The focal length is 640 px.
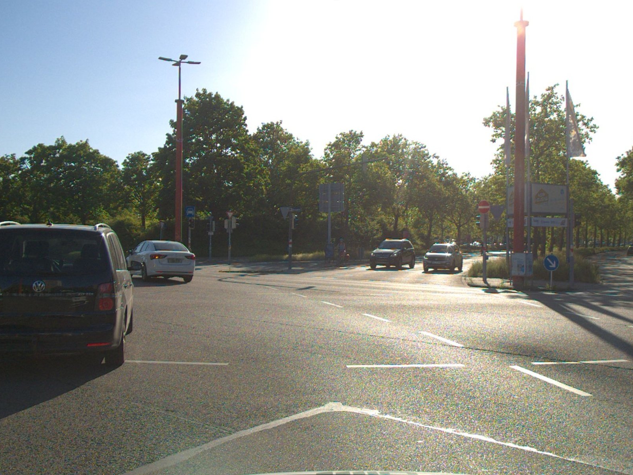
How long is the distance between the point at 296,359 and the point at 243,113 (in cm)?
5176

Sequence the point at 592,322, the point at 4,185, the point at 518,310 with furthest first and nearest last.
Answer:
the point at 4,185, the point at 518,310, the point at 592,322

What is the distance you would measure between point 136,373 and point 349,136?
53359mm

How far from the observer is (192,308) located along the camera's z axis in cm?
1314

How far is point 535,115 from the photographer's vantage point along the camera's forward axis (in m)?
39.5

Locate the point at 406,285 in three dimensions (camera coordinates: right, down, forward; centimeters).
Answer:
(315, 161, 2223)

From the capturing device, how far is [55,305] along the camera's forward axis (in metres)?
6.31

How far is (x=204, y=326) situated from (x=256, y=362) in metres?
3.25

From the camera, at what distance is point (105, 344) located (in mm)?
6481

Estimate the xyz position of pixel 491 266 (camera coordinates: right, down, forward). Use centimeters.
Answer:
(889, 142, 3212)

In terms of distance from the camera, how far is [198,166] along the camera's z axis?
178ft

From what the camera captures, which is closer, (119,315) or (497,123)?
(119,315)

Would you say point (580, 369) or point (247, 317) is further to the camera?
point (247, 317)

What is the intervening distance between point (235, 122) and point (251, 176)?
515 cm

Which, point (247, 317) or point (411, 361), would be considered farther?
point (247, 317)

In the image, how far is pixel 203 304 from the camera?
1381 centimetres

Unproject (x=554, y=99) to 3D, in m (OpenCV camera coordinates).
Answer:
(14.90, -8.23, 39.65)

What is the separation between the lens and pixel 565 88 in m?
34.6

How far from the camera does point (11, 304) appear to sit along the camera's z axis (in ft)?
21.1

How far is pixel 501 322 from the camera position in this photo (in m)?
11.5

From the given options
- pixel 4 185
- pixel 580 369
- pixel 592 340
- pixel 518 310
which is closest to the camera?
pixel 580 369

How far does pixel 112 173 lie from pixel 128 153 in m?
2.41

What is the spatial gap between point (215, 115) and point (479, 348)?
50870 millimetres
